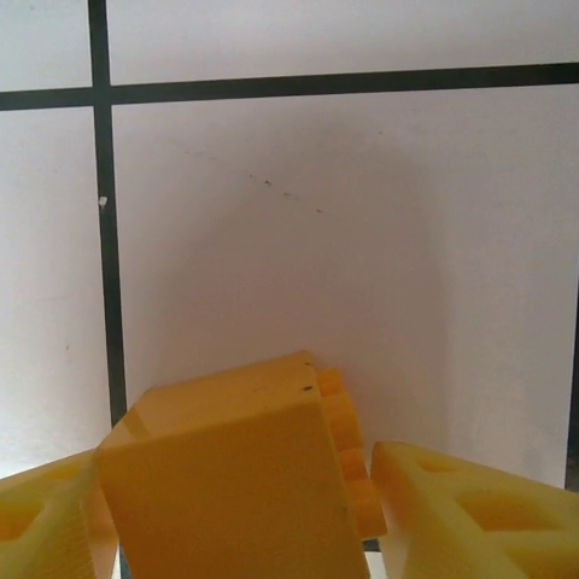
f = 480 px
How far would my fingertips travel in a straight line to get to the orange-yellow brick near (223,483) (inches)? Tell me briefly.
Close to 0.8 inches.

